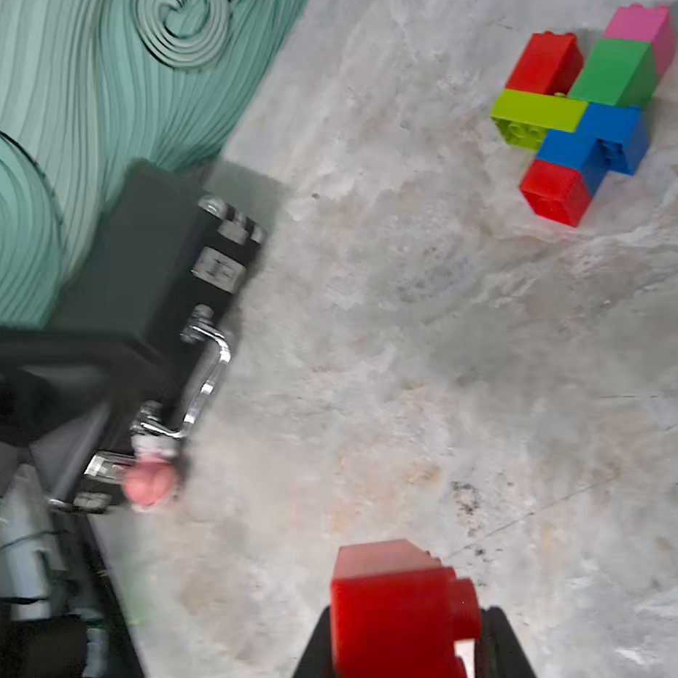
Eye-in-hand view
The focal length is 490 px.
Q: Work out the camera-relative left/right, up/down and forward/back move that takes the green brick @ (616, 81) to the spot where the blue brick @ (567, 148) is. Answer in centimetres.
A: left by 2.6 / down by 3.4 / forward by 0.5
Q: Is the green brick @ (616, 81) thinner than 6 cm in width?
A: Yes
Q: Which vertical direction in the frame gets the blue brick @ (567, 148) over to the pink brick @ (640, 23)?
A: up
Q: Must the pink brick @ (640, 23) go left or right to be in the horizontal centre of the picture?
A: left
